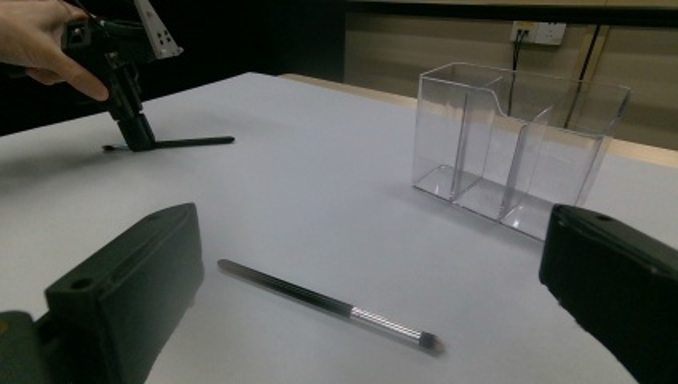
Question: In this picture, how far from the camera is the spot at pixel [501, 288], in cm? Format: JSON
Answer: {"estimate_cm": 21.6}

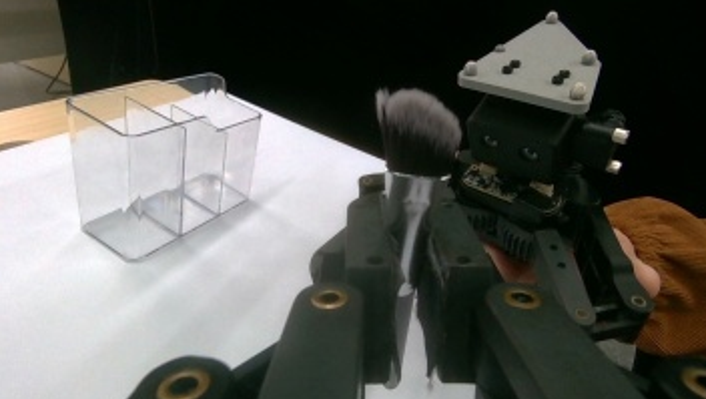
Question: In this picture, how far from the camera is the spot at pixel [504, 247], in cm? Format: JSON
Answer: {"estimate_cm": 19.8}

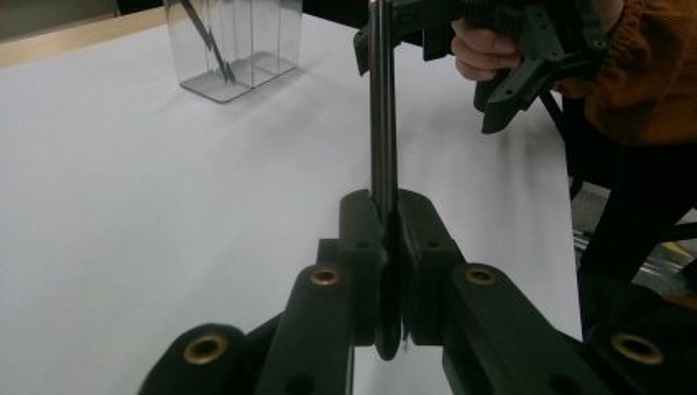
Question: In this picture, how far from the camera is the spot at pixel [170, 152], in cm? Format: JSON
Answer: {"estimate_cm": 26.8}

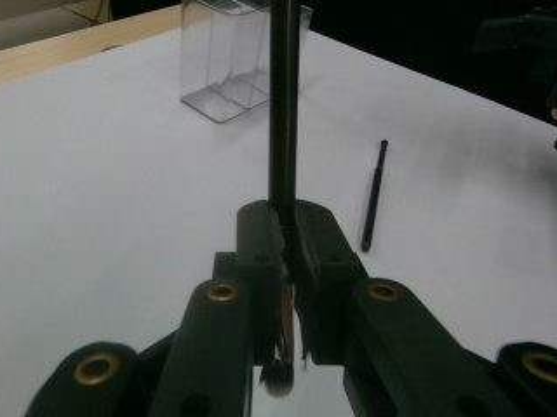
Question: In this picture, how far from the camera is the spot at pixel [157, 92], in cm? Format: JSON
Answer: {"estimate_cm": 37.1}

